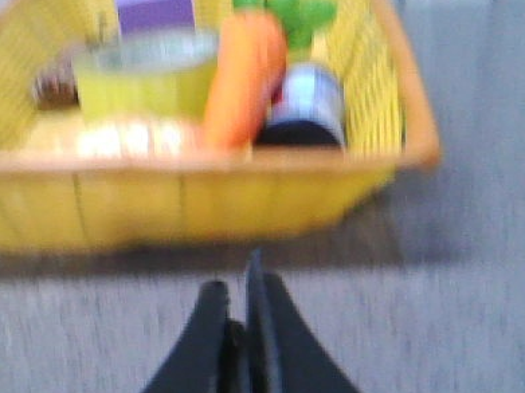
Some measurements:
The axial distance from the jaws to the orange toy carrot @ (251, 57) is 25.0 cm.
